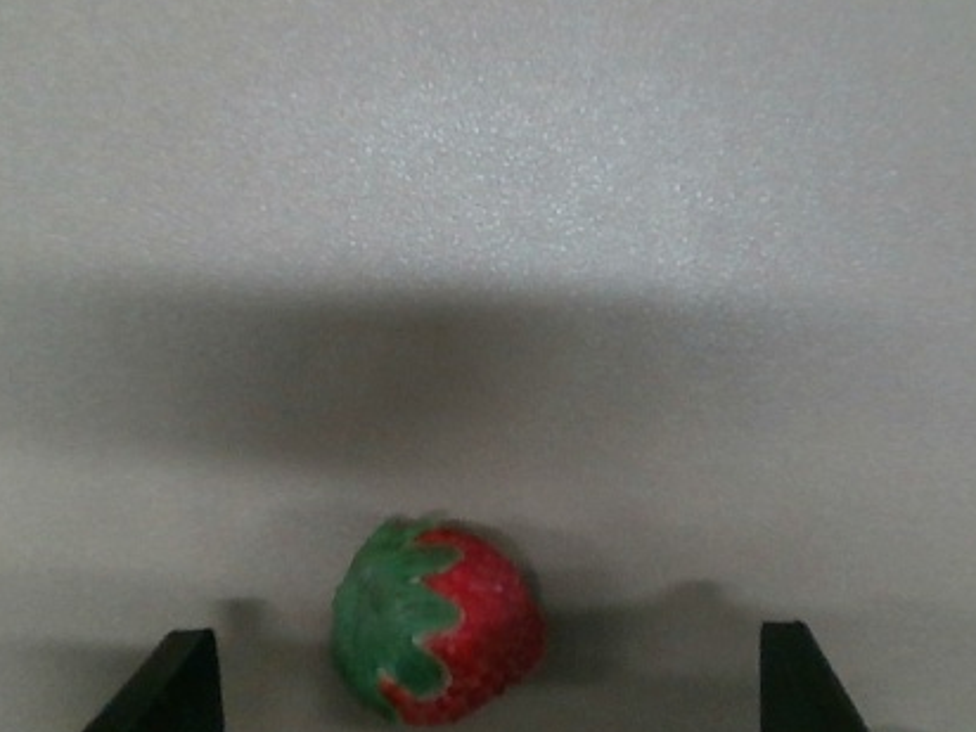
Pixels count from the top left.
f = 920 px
### For my lab report, what is the width of the small red strawberry located at (439,626)?
0.032 m

